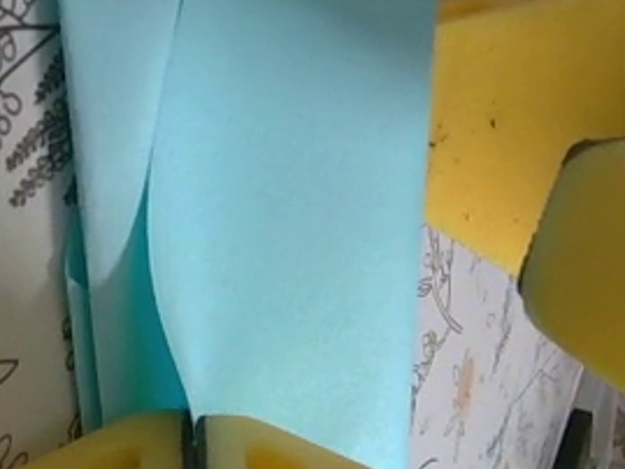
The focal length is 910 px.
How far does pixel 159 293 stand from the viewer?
0.091 meters

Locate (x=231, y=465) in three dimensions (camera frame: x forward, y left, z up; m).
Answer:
(0.080, 0.007, -0.020)

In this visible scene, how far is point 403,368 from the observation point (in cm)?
11.6

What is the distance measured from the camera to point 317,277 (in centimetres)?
10.3

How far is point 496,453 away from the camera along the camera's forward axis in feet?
1.074

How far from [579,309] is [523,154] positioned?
6.8cm

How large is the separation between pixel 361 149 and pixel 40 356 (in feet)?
0.137

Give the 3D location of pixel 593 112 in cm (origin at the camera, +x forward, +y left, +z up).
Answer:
(14.0, -4.1, 1.8)

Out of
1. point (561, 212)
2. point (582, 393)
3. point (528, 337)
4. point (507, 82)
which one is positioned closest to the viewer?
point (561, 212)

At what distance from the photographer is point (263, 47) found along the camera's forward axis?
0.092 metres

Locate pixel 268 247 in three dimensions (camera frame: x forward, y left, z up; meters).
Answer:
(0.098, 0.005, -0.001)

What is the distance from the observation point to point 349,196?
10.3 cm

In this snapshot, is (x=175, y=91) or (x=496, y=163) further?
(x=496, y=163)

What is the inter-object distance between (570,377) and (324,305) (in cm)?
40.6

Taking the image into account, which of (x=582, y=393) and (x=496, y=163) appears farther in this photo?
(x=582, y=393)

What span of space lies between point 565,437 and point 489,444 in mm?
221

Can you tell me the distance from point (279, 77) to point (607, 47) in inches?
2.52

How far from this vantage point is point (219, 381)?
99 millimetres

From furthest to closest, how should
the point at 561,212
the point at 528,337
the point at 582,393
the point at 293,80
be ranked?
the point at 582,393 > the point at 528,337 > the point at 293,80 > the point at 561,212

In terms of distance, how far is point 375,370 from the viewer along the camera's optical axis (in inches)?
4.43

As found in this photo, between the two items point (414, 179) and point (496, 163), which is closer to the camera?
point (414, 179)

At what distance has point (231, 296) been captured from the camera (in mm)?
97
